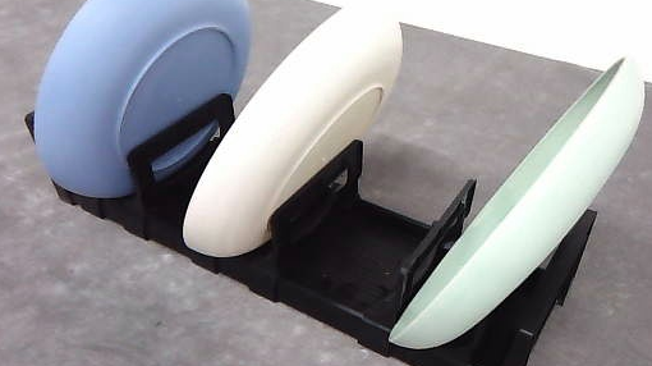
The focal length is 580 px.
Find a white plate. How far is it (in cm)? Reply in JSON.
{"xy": [317, 104], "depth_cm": 30.4}
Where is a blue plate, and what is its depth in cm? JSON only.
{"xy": [155, 44], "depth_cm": 35.4}
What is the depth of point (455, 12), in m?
0.714
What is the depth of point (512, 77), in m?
0.649
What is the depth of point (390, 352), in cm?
37.5
